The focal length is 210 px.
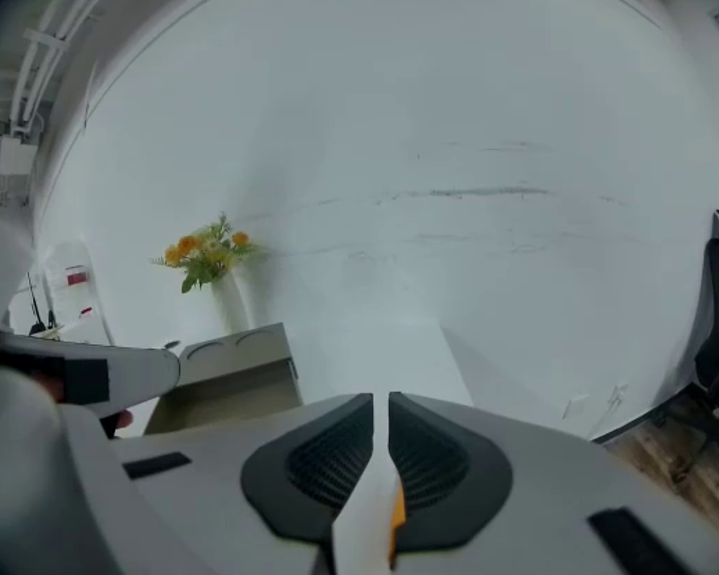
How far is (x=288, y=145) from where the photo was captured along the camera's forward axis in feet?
1.42

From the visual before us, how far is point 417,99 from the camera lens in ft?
1.18

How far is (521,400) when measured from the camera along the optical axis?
19.23 inches

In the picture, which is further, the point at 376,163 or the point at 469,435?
the point at 376,163

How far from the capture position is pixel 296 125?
1.369ft

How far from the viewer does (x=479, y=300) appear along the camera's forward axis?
443 millimetres

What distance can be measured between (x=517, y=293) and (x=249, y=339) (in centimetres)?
61.3

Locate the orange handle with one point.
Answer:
[399,507]

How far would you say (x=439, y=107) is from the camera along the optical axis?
1.167 ft

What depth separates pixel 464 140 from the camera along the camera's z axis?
0.36 metres

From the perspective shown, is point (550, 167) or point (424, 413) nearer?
point (424, 413)

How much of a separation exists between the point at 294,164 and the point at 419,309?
1.458ft

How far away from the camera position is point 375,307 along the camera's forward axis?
494 mm

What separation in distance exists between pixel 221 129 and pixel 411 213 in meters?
0.56

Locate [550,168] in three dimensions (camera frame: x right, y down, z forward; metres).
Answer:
(0.431, -0.279, 0.335)

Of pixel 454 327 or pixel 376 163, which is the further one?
pixel 454 327

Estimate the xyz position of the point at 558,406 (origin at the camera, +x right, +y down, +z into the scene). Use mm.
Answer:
(662, 402, 469)

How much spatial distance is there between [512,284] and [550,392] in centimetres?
41.5
